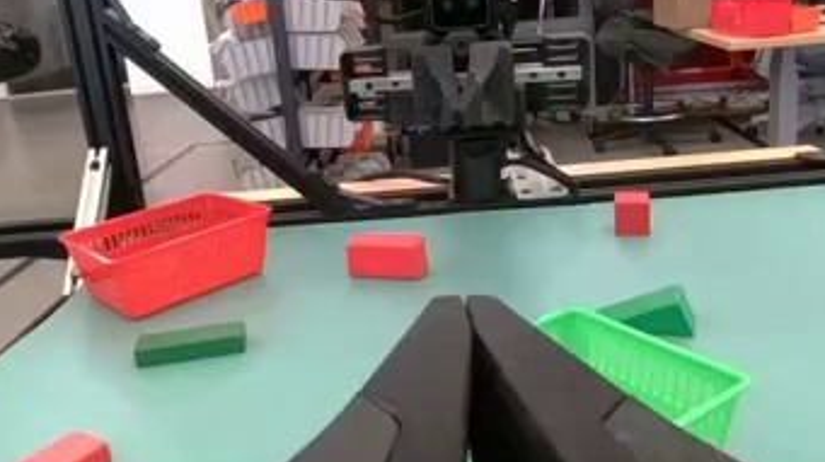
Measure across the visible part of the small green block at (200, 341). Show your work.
Physical size ≈ 7.3 cm
Endpoints: (137, 352), (244, 335)
Size in the image = √((244 − 137)² + (352 − 335)²) = 108 px
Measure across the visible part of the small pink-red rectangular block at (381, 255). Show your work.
Physical size ≈ 6.6 cm
Endpoints: (347, 255), (427, 255)
Size in the image = 427 − 347 = 80 px
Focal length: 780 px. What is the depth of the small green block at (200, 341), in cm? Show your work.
Depth = focal length × physical size / size in the image = 780 × 7.3 / 108 = 52.7 cm
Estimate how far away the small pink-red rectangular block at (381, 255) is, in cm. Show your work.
Depth = focal length × physical size / size in the image = 780 × 6.6 / 80 = 64.3 cm
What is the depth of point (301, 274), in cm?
65.1
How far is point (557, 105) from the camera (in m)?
0.59
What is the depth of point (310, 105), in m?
2.81
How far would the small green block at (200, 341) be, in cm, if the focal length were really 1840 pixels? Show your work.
Depth = focal length × physical size / size in the image = 1840 × 7.3 / 108 = 124.4 cm
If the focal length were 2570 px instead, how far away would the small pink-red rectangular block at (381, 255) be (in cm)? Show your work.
Depth = focal length × physical size / size in the image = 2570 × 6.6 / 80 = 212.0 cm
